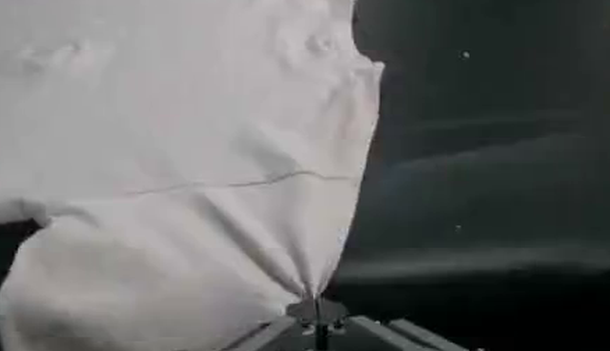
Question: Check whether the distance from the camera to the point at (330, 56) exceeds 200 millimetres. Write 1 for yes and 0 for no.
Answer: 1

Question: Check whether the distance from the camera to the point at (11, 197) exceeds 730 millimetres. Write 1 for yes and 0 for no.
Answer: 0

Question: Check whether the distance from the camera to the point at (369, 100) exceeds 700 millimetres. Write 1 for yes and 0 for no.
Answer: 0

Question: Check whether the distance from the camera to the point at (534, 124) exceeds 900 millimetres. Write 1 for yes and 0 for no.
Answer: 0

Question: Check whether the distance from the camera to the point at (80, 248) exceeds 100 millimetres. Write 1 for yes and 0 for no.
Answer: 1

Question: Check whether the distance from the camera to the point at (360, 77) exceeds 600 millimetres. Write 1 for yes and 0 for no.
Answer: 0

